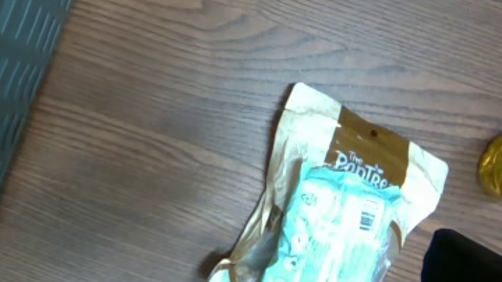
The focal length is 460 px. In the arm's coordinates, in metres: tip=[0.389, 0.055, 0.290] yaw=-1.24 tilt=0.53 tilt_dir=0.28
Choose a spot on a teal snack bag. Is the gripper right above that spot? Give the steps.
Teal snack bag: at (356, 180)
Where the gripper would land: (186, 155)
Gap right in the image: about 0.131 m
Gap up in the image: about -0.015 m
Image right, in the arm's axes = (cos(yaw), sin(yaw)) = (cos(-1.24), sin(-1.24)) = (0.325, -0.946)
Image up, in the arm's axes = (-sin(yaw), cos(yaw)) = (0.946, 0.325)
Move = gap right * image right + gap up * image up = 0.131 * (0.325, -0.946) + (-0.015) * (0.946, 0.325) = (0.028, -0.129) m
Target = tip + move = (0.389, 0.055) + (0.028, -0.129) = (0.417, -0.074) m
Length of the move = sqrt(0.028^2 + (-0.129)^2) = 0.132 m
Lined up (within 0.02 m)? 0.132 >= 0.02, so no
